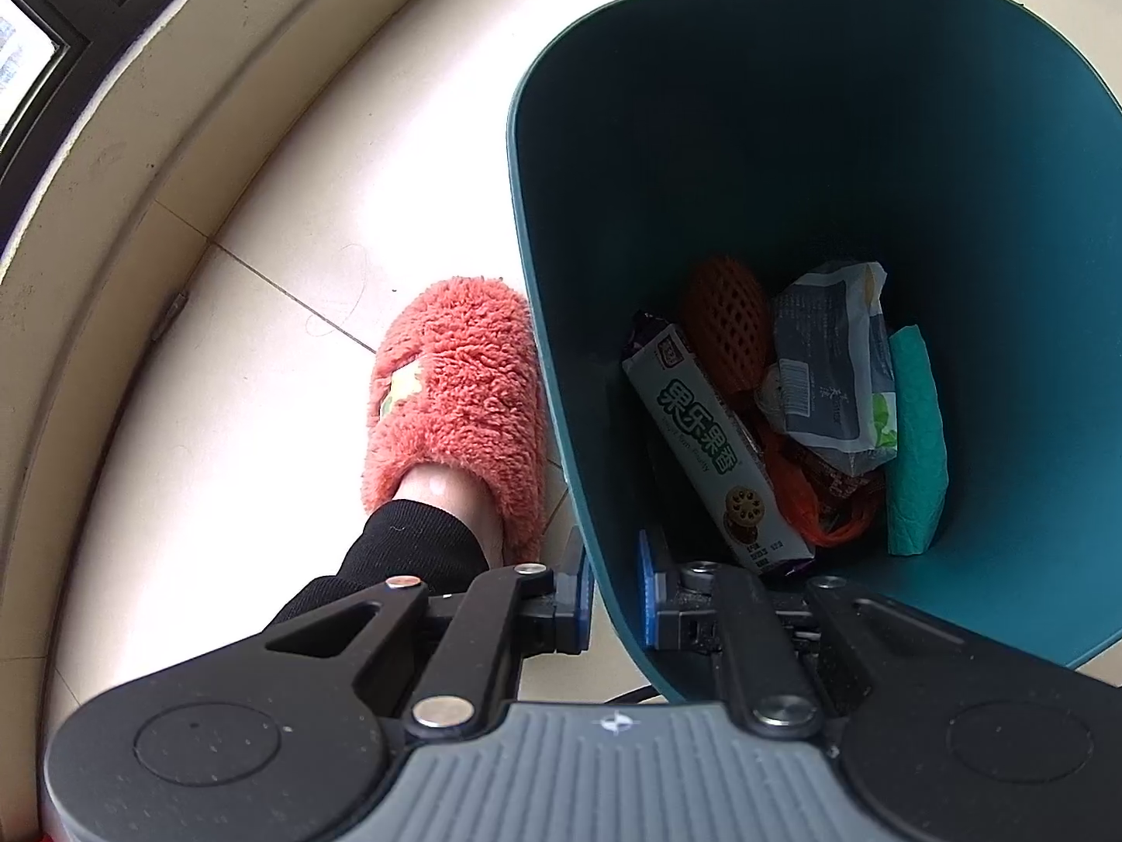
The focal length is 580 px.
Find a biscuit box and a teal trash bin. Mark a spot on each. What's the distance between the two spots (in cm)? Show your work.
Biscuit box: pixel (708, 439), depth ≈ 36.0 cm
Teal trash bin: pixel (785, 124), depth ≈ 23.5 cm
Offset in the image plane ≈ 15.0 cm
Depth offset = 36.0 − 23.5 = 12.5 cm
Straight-line distance = √(offset in the image plane² + depth offset²) = √(15.0² + 12.5²) = 19.5 cm
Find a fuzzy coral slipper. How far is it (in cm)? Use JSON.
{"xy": [454, 379], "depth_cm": 36.5}
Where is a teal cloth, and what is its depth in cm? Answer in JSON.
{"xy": [920, 467], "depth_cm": 30.6}
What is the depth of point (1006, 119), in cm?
19.2
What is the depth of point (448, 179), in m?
0.495
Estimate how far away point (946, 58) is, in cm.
18.2
